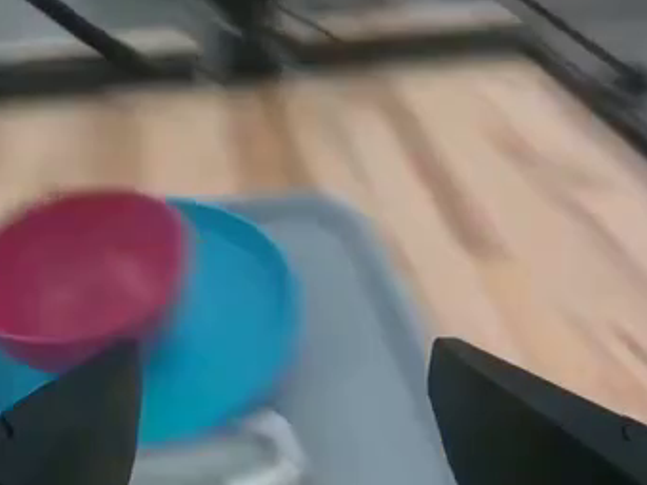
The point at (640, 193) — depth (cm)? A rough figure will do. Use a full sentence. The point at (640, 193) is at a depth of 61 centimetres.
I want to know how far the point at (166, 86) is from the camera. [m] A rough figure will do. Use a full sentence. The range from the camera to the point at (166, 86) is 0.76 metres.
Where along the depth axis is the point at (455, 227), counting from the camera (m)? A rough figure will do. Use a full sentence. From the lens, the point at (455, 227) is about 0.56 metres away.
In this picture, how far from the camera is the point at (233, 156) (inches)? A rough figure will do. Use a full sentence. The camera sees the point at (233, 156) at a depth of 25 inches.
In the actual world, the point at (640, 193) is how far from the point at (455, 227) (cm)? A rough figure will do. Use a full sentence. The segment joining the point at (640, 193) and the point at (455, 227) has a length of 18 centimetres.
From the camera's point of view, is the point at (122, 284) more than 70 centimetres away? No.
